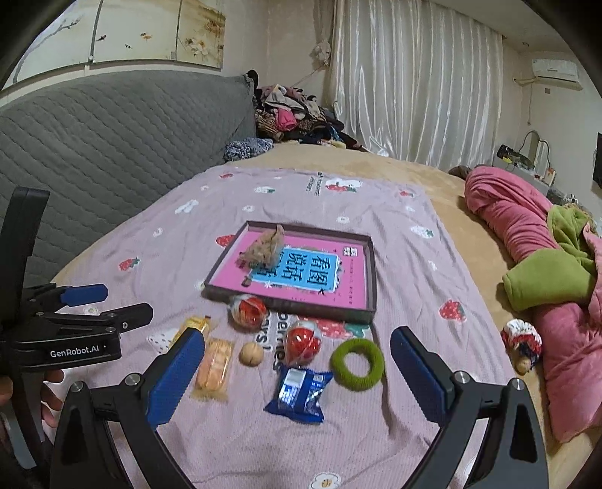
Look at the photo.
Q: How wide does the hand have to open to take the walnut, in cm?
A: About 3.4cm, judging by the image.
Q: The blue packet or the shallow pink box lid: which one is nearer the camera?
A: The blue packet is in front.
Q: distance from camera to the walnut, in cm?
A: Approximately 29.4cm.
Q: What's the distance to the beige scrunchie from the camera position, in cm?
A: I'd say 45.8cm.
